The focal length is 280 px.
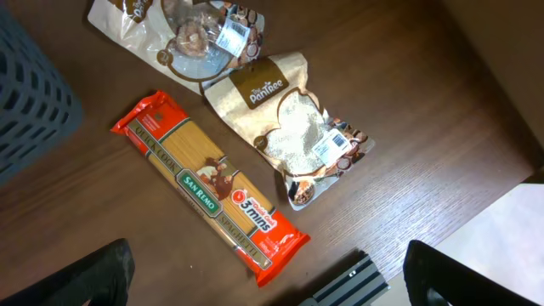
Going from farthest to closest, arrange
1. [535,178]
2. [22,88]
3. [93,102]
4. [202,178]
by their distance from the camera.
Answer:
[535,178], [93,102], [202,178], [22,88]

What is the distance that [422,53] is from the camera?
46.5cm

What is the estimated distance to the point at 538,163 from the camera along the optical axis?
1.509 ft

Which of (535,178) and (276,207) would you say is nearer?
(276,207)

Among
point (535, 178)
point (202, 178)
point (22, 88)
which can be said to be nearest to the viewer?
point (22, 88)

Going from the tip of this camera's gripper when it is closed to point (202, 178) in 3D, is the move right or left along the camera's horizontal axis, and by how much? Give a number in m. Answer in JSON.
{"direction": "left", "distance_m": 0.093}

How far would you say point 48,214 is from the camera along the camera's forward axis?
1.297 ft

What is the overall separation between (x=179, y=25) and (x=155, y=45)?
1.90 inches

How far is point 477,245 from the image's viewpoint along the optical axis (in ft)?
4.141

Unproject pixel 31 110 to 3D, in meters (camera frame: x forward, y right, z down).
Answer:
(0.295, -0.257, -0.046)

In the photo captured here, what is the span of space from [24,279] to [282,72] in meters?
0.471

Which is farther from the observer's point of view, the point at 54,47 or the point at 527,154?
the point at 527,154

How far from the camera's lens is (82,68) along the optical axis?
0.420 m

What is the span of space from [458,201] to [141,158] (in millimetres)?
505

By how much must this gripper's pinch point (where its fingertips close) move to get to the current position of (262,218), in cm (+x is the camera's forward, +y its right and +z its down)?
(29.4, -1.0, 5.8)

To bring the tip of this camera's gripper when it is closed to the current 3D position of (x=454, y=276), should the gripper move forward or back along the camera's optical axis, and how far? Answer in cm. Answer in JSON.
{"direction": "back", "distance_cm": 2.5}

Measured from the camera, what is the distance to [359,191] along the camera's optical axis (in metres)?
0.434

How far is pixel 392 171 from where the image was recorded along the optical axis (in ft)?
1.447

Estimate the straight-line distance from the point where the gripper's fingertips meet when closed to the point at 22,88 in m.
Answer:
0.322

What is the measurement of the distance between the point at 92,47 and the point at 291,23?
31.7cm

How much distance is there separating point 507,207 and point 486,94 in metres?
1.169

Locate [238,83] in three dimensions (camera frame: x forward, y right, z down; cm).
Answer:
(41.3, -4.7, -10.3)

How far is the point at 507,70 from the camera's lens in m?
0.450

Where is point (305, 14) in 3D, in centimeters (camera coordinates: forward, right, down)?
(45.6, 6.0, -22.9)

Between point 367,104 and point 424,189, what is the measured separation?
0.544 feet

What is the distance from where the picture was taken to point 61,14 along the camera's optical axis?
42.6 centimetres
